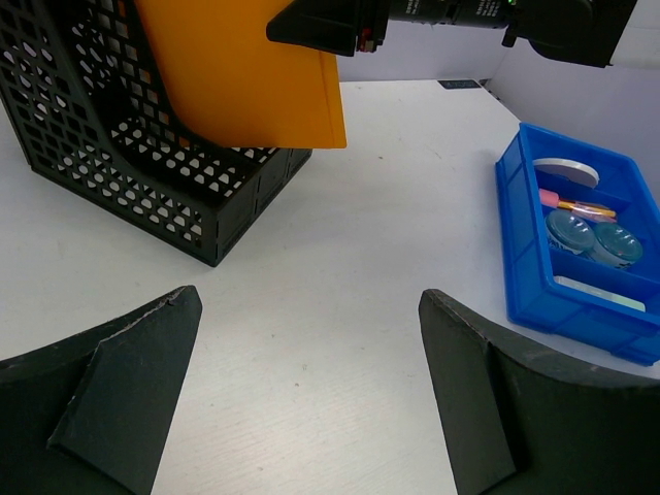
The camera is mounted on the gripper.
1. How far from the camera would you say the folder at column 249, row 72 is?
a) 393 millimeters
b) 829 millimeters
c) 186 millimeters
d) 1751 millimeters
a)
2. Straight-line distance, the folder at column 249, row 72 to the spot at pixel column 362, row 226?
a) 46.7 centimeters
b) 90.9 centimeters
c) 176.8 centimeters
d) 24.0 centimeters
d)
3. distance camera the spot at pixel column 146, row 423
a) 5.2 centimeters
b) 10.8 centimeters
b)
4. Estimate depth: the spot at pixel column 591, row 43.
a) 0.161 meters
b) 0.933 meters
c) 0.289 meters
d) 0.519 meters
c)
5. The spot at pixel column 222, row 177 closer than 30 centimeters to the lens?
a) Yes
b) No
b)
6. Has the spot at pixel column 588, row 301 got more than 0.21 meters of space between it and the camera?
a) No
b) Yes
b)
